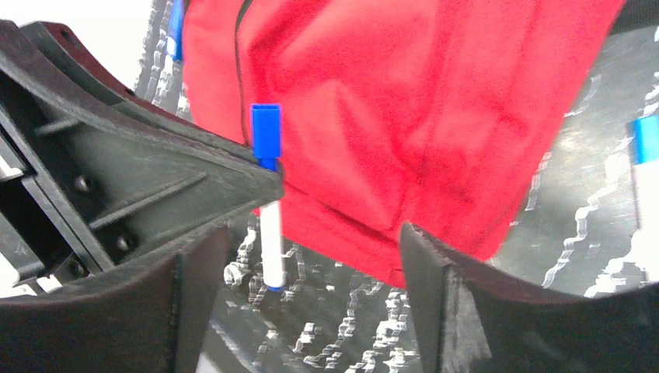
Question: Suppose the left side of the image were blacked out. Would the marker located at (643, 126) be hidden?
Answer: no

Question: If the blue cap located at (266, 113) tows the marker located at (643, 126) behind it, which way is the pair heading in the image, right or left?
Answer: left

